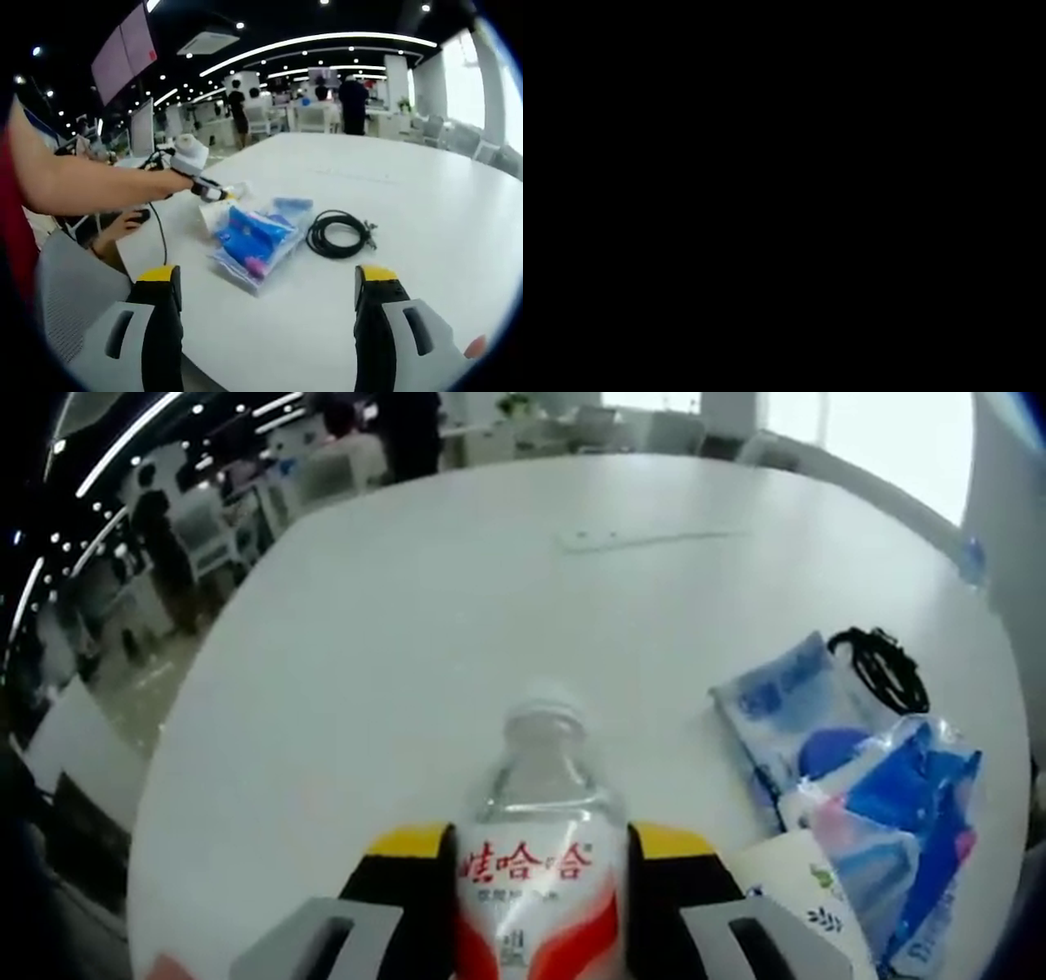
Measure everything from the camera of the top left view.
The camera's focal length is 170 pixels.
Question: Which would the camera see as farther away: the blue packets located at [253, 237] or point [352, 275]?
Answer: Looks like the blue packets located at [253, 237].

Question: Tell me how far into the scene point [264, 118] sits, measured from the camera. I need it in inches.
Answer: About 110.5 in from the camera.

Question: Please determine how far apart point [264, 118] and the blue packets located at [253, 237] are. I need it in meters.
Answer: Around 2.860 m.

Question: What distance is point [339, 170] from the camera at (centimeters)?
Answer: Maybe 53.2 cm.

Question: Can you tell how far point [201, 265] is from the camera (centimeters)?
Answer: Roughly 27.9 cm from the viewpoint.

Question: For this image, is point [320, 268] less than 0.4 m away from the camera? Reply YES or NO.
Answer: YES.

